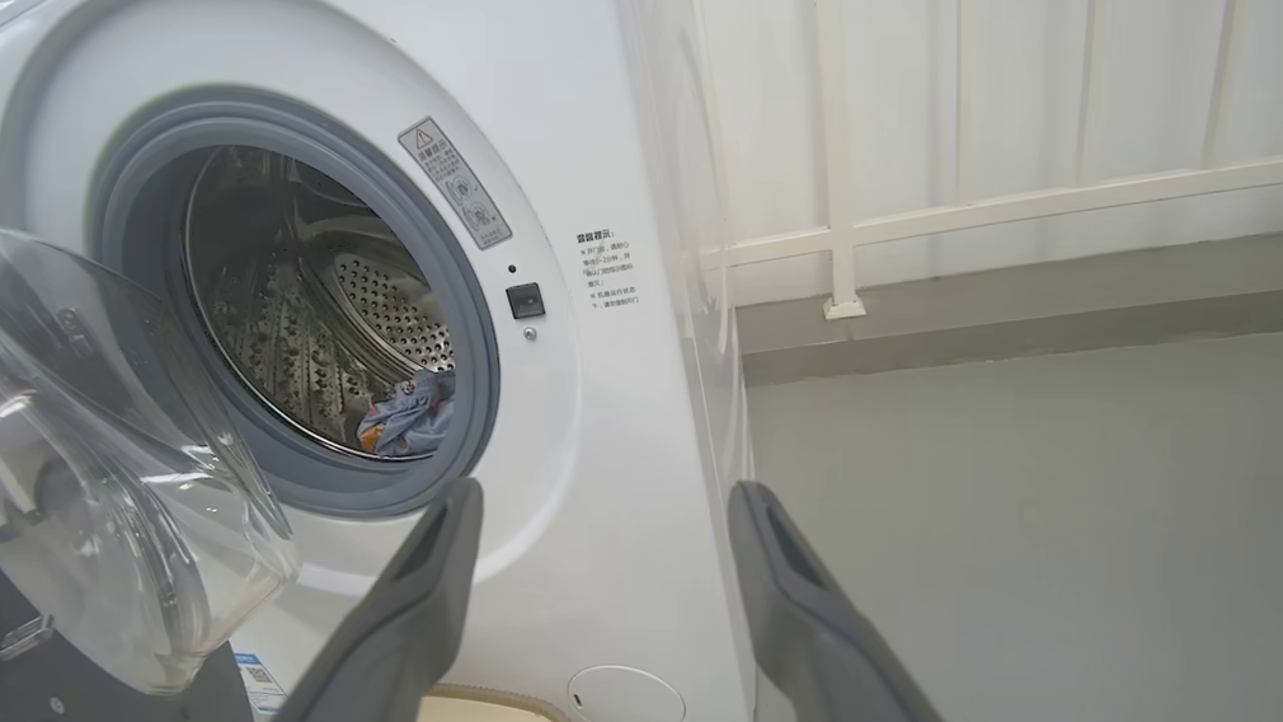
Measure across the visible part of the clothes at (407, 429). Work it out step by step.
Physical size ≈ 6.9 cm
Edge pixels: (407, 383), (407, 455)
Apparent size = 455 − 383 = 72 px
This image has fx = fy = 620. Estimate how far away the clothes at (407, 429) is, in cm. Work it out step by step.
Depth = focal length × physical size / apparent size = 620 × 6.9 / 72 = 59.4 cm
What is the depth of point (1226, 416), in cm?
82.2
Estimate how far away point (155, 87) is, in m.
0.389
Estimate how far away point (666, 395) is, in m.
0.400
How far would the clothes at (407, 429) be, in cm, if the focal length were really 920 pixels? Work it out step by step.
Depth = focal length × physical size / apparent size = 920 × 6.9 / 72 = 88.2 cm
